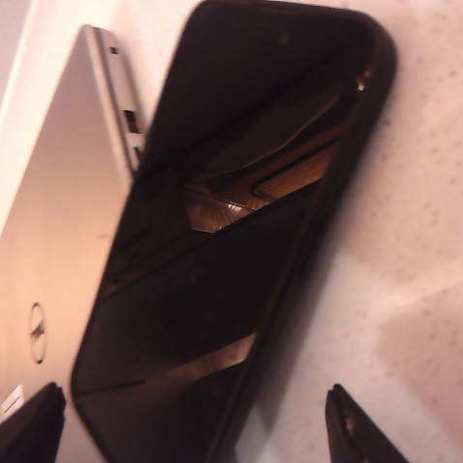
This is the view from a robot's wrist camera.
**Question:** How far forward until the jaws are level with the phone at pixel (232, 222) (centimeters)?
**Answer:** Approximately 5.3 centimeters.

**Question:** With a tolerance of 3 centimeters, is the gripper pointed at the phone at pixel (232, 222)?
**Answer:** Yes.

